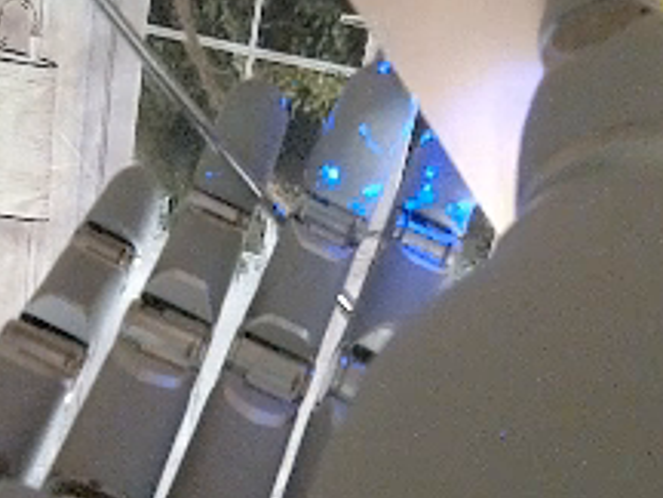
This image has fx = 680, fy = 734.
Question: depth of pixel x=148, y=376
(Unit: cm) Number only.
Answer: 11.7

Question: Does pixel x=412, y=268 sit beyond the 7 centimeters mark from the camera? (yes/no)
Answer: Yes.

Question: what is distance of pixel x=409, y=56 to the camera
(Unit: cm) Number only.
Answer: 13.2

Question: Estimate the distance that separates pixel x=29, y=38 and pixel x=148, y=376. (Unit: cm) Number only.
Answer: 45.4

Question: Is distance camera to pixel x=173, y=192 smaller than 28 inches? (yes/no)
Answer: Yes.

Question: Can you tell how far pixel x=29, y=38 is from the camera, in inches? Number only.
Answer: 19.7

